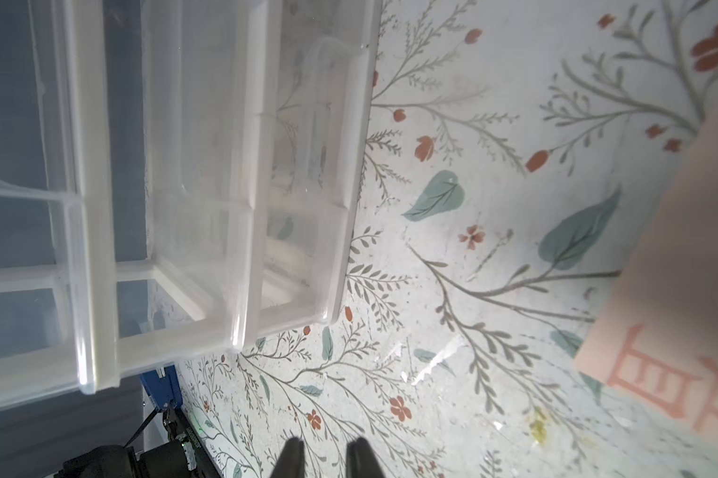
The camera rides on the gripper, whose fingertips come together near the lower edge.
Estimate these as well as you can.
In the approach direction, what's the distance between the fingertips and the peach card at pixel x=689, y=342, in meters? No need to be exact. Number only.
0.02
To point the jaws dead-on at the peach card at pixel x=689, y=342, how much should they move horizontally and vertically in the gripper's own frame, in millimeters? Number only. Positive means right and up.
115, 25
